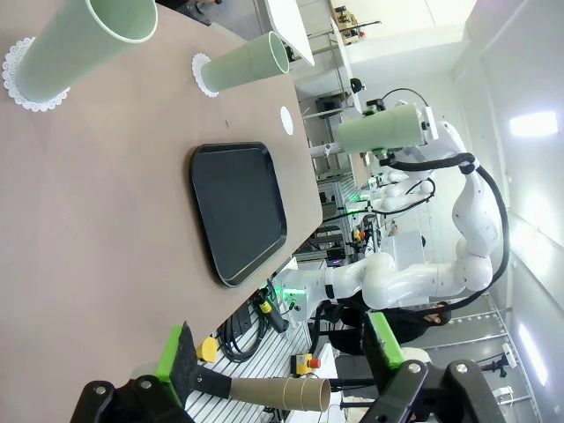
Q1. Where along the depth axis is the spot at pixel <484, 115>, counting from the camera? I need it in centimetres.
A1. 380.1 centimetres

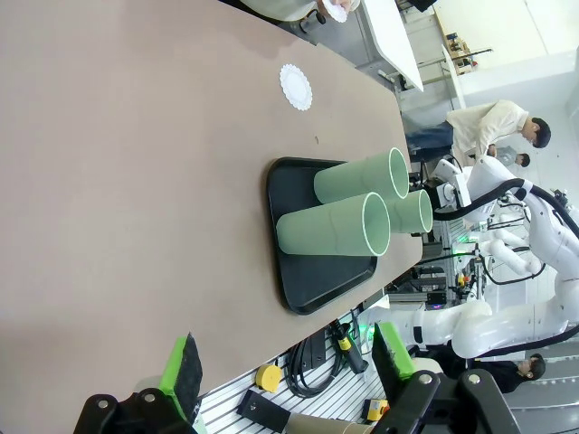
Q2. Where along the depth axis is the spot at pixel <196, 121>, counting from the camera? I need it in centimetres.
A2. 41.7 centimetres

